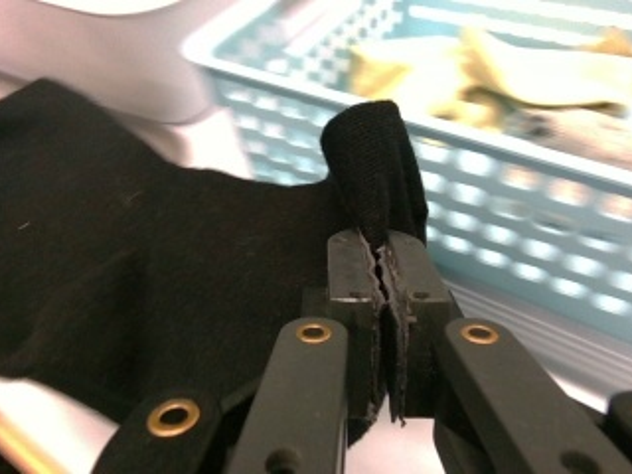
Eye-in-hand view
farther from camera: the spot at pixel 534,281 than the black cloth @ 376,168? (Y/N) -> Y
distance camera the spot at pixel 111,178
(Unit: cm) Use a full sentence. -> Looking through the camera, the spot at pixel 111,178 is about 16.0 cm away.
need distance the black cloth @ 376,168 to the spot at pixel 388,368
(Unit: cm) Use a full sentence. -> A string stretched from the black cloth @ 376,168 to the spot at pixel 388,368 would measure 4.6 cm.
